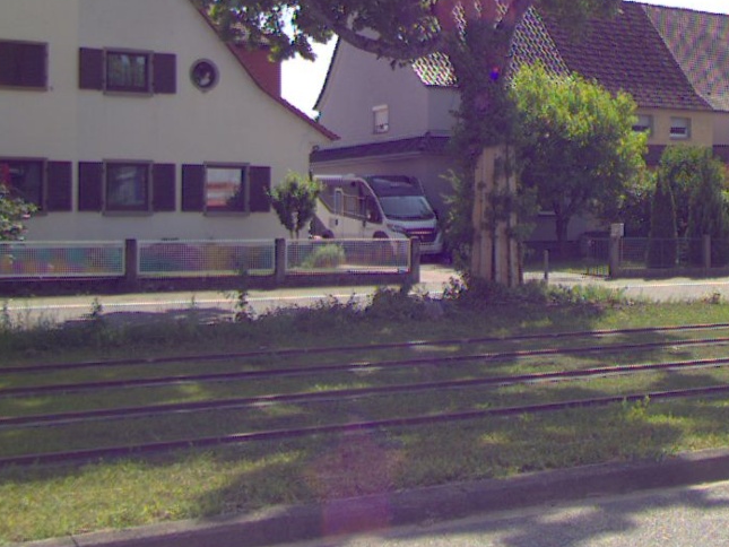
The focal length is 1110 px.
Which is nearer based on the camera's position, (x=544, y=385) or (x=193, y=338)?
(x=544, y=385)

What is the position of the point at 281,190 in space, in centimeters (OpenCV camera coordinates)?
(-209, -211, 2907)

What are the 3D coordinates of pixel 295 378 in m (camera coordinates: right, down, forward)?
(-0.59, 0.89, 10.16)

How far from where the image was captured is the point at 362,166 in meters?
37.6

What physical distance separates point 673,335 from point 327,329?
423cm

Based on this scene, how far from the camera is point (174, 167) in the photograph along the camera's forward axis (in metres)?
29.4

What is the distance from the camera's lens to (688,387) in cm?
944

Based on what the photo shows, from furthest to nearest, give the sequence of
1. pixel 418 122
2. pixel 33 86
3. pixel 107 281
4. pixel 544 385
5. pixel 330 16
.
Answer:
1. pixel 418 122
2. pixel 33 86
3. pixel 107 281
4. pixel 330 16
5. pixel 544 385

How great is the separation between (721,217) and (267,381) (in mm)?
22835

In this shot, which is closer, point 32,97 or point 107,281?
point 107,281

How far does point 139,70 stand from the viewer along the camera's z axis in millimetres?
29080

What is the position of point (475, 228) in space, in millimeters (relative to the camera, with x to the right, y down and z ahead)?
(1799, -689, 17748)

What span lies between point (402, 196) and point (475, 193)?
1875 centimetres

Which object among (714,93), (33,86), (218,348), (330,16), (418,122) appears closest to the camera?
(218,348)

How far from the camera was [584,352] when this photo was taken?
39.3 ft

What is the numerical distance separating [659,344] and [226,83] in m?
19.5

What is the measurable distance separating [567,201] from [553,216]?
1742mm

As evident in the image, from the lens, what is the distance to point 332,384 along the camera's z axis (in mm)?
9754

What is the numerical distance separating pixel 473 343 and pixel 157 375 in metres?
4.06

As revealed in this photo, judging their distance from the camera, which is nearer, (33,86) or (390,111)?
(33,86)

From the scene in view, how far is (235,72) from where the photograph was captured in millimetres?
29987

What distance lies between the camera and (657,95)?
4161 centimetres

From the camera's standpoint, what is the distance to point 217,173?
1193 inches
